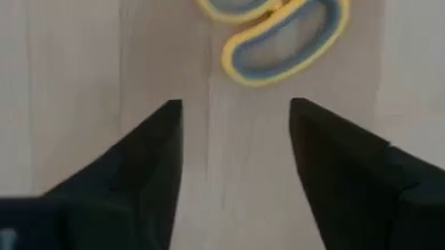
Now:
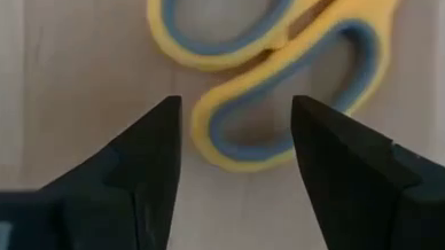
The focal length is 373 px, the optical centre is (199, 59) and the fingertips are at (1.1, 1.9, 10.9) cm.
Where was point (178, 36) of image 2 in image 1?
[213, 2]
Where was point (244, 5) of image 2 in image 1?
out of view
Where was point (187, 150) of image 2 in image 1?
[219, 74]
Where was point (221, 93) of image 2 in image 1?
[239, 39]
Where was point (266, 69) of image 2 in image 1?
[268, 23]
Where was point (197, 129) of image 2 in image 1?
[225, 60]
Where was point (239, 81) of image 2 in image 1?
[250, 31]
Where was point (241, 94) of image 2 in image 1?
[252, 39]
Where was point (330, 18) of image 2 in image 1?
out of view
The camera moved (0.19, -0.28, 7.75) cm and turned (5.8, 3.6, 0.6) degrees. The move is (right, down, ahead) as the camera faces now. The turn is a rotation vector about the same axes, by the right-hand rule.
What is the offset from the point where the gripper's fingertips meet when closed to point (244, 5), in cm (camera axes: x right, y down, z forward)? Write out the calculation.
Match in image 1: out of view, so can't triangulate
Estimated depth: about 12.2 cm
Right of the camera = (x - centre x) * depth / focal length = (244 - 199) * 12.2 / 373 = 1.5 cm
Down from the camera = (y - centre y) * depth / focal length = (5 - 59) * 12.2 / 373 = -1.8 cm
Offset = (right, down, depth) - fingertips = (1.5, -1.8, 12.2) - (1.1, 1.9, 10.9) = (0.4, -3.7, 1.3) cm
Between the fingers? no
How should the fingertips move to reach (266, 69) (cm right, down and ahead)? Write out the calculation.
Match in image 1: (268, 23)
Lens distortion: small
Without the rotation = (268, 23) rotated by (-5.8, -3.6, -0.6) degrees = (244, 60)
Parallax in x = 244 - 266 = -22 px
Pixels from centre = 244 - 199 = 45 px
Depth = (focal length * move right - pixels from centre * move ahead) / parallax = (373 * 0.19 - 45 * 7.75) / (-22) = (70.87 - 348.75) / (-22) = -277.88 / (-22) = 12.6 cm
Right of the camera = (x - centre x) * depth / focal length = (266 - 199) * 12.6 / 373 = 2.3 cm
Down from the camera = (y - centre y) * depth / focal length = (69 - 59) * 12.6 / 373 = 0.3 cm
Offset = (right, down, depth) - fingertips = (2.3, 0.3, 12.6) - (1.1, 1.9, 10.9) = (1.2, -1.6, 1.7) cm
Between the fingers? no
